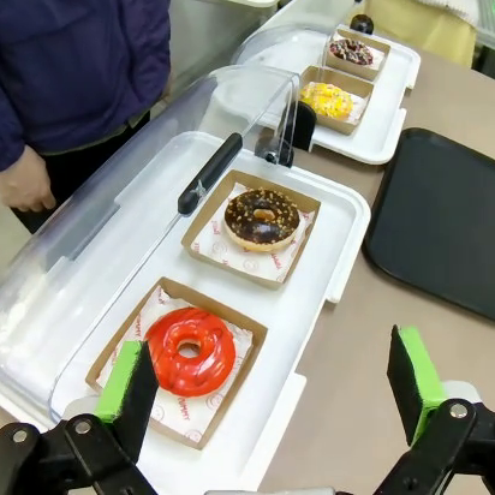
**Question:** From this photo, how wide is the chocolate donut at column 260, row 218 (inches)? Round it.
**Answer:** The physical width of the chocolate donut at column 260, row 218 comes out to 4 inches.

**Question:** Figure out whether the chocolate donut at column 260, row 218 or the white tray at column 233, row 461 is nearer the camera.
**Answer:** Of the white tray at column 233, row 461 and the chocolate donut at column 260, row 218, nearest the camera position is the white tray.

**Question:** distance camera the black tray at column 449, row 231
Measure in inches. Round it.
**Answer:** From where the picture was taken, the black tray at column 449, row 231 is about 23 inches away.

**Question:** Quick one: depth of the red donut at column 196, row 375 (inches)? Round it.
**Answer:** The distance between the camera and the red donut at column 196, row 375 comes out to 15 inches.

